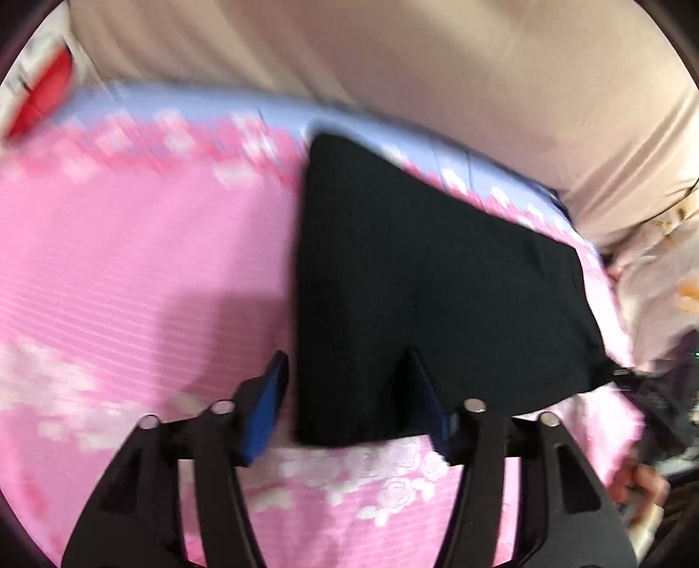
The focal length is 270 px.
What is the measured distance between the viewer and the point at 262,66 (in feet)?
0.842

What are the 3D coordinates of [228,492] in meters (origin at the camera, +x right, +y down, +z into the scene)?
(-0.026, 0.046, 0.041)

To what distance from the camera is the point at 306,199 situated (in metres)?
0.165

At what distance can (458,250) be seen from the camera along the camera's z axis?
0.582ft

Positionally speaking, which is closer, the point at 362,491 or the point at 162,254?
the point at 362,491

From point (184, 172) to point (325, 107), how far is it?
0.793ft

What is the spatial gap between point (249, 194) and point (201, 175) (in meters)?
0.053

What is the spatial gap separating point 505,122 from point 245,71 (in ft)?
1.193

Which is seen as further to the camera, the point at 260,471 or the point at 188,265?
the point at 188,265

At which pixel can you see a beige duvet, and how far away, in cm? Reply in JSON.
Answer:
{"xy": [437, 66], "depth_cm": 22.0}

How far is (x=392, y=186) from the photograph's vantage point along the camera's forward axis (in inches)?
7.12

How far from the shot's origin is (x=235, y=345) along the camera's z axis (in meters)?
0.133

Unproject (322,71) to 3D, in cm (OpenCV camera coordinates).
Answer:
(-3.5, -27.1, 26.5)

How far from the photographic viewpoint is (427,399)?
0.278 ft

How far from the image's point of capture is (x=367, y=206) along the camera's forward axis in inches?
6.35

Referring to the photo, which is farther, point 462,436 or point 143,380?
point 143,380

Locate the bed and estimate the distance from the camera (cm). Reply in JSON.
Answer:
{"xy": [131, 271], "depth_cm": 13.0}

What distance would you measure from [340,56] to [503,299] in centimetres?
31.3

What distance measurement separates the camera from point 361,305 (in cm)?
12.6
